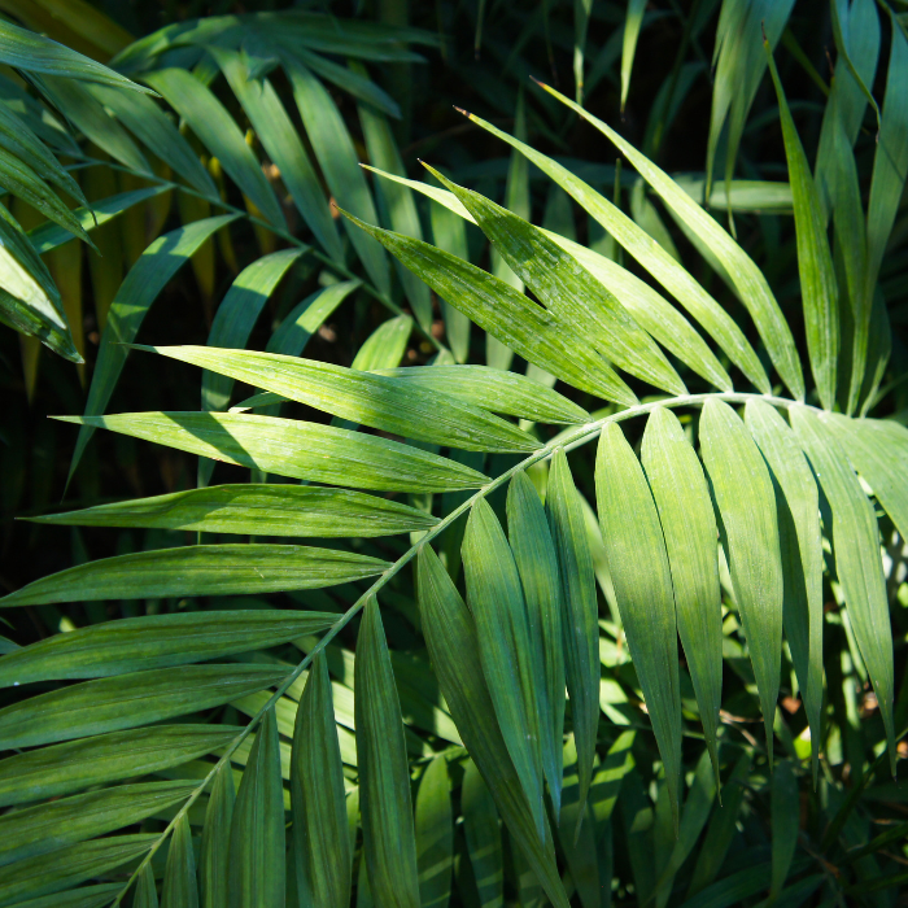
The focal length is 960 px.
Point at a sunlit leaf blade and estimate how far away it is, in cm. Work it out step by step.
Position in the image: (297, 450)
Endpoints: (64, 419), (484, 481)
Apparent span = √((484 − 64)² + (481 − 419)²) = 425 px
Physical span ≈ 23.7 cm
Depth = focal length × physical span / apparent span = 960 × 23.7 / 425 = 53.5 cm
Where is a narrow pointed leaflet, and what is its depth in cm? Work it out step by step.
Position in the image: (642, 590)
Endpoints: (611, 423), (677, 824)
Apparent span = √((677 − 611)² + (824 − 423)²) = 406 px
Physical span ≈ 23.3 cm
Depth = focal length × physical span / apparent span = 960 × 23.3 / 406 = 55.1 cm
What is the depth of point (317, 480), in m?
0.54
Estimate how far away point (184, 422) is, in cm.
52.3
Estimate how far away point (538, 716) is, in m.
0.53
